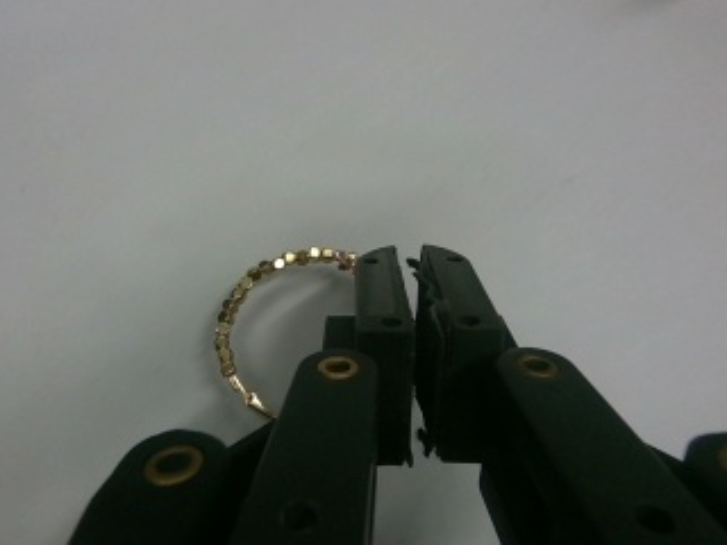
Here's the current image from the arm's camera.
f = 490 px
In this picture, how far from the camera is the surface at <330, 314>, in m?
0.111 meters.
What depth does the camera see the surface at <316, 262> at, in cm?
11.3 centimeters.
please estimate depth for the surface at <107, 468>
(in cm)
10.1 centimeters.
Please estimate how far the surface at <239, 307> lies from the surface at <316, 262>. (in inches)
0.9 inches.
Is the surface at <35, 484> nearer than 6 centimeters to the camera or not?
No.
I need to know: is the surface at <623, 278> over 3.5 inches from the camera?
Yes.
